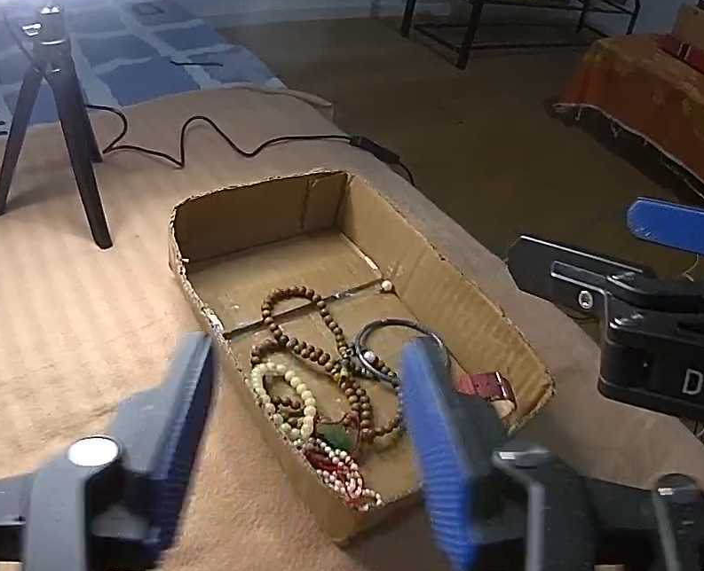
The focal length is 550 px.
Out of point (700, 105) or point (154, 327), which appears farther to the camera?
point (700, 105)

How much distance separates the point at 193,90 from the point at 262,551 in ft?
1.854

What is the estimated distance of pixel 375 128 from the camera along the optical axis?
135.9 centimetres

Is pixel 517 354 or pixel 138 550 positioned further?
pixel 517 354

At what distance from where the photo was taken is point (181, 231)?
0.398 meters

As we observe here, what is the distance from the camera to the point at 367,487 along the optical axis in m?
0.319

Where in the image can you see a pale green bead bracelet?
[284,390]

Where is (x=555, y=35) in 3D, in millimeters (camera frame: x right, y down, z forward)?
(1040, -1199, 2382)

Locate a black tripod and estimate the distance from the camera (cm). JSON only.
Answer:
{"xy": [69, 124], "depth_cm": 38.2}

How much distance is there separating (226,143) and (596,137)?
1392 millimetres

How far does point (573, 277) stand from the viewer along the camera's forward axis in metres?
0.145

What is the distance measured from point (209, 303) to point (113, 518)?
332 millimetres

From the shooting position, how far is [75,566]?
5.6 centimetres

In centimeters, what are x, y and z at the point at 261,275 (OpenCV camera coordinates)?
(-7.1, -0.8, 42.7)

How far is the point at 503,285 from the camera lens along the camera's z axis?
0.496 m

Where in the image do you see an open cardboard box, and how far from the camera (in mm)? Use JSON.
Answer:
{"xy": [460, 287], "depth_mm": 394}

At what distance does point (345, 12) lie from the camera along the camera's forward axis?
1.992 m

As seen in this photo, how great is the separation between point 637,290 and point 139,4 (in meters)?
1.095

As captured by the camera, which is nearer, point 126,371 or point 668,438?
point 126,371

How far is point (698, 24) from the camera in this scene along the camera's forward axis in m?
1.405
